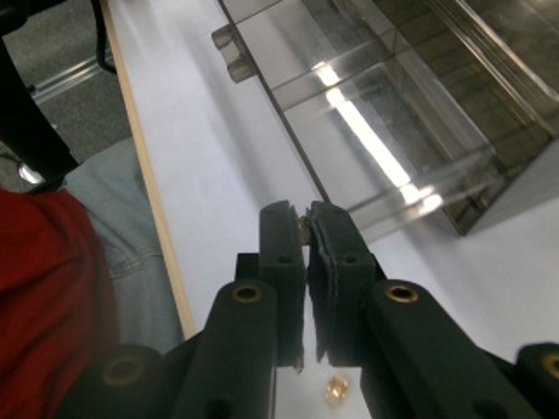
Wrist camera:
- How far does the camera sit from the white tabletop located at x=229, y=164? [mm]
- Close to 264 millimetres.
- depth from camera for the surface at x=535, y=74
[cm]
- Around 13.3 centimetres.
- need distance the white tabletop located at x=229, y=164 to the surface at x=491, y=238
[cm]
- About 16.7 centimetres, straight-line.
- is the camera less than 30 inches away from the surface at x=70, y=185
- Yes
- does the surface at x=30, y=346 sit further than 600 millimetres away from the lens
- No
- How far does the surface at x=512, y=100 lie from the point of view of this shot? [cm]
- The camera is 13.6 centimetres from the surface at x=512, y=100.
